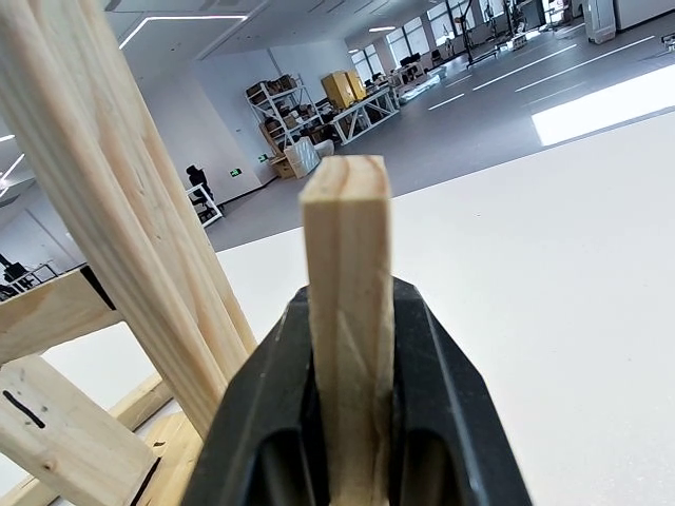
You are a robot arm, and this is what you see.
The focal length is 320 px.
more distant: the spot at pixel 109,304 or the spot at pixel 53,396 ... spot at pixel 53,396
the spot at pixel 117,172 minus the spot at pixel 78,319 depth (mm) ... -26
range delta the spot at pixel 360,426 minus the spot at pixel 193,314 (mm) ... -53
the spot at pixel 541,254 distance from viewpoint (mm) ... 229
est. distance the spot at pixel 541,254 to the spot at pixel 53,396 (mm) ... 305
